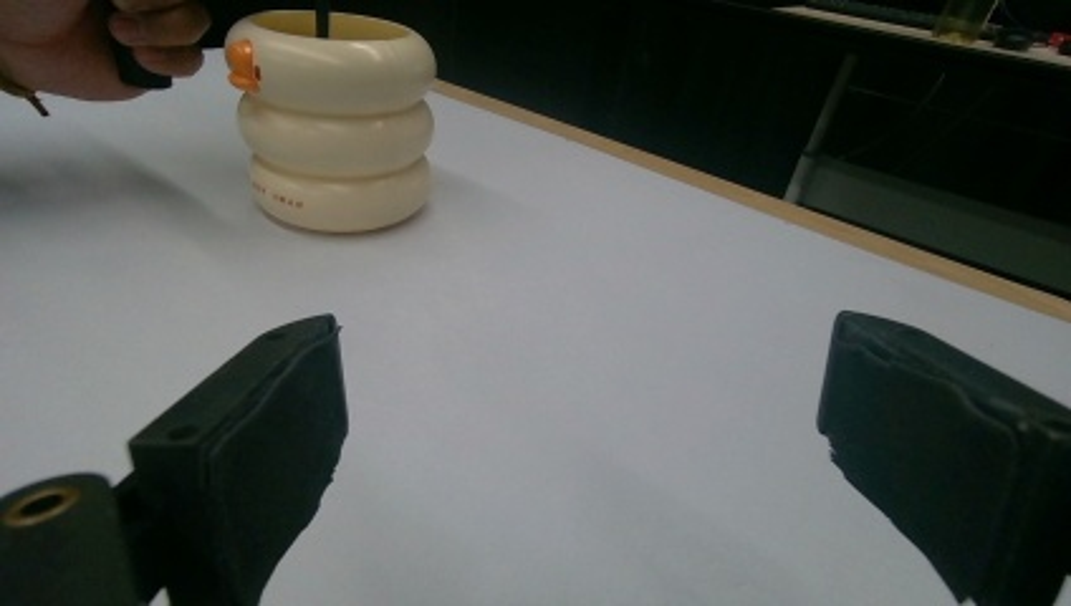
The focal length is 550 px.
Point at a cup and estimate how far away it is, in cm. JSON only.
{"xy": [334, 119], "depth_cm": 26.8}
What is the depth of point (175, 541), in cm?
6.1
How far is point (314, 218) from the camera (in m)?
0.292
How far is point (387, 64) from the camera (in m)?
0.263
